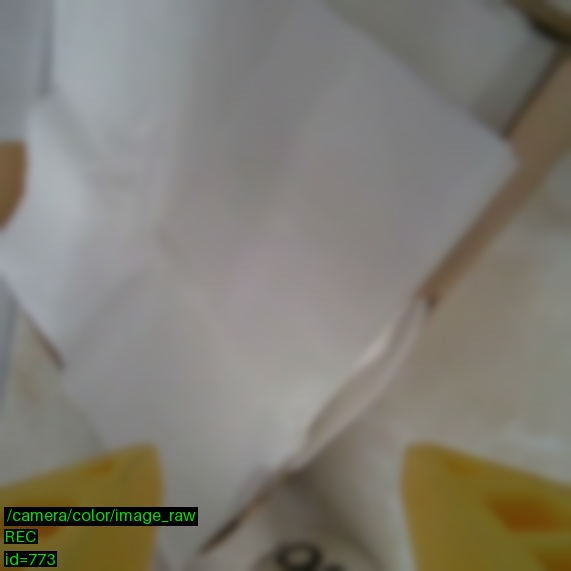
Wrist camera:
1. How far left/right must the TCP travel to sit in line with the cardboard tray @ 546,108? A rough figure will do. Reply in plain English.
I'd say 2 in right.
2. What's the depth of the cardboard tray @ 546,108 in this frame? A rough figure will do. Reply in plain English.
3 in from the camera.
